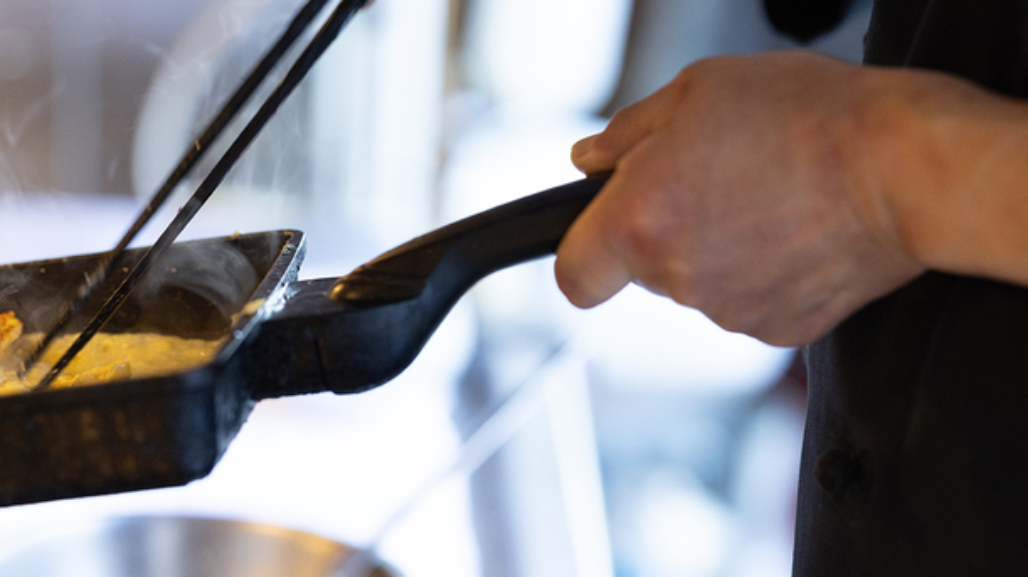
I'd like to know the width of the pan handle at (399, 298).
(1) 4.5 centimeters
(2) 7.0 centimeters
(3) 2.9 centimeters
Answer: 3
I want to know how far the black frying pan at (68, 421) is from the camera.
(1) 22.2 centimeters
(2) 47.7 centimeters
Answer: 2
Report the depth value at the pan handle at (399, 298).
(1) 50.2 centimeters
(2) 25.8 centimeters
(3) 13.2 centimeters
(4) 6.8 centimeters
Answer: 1
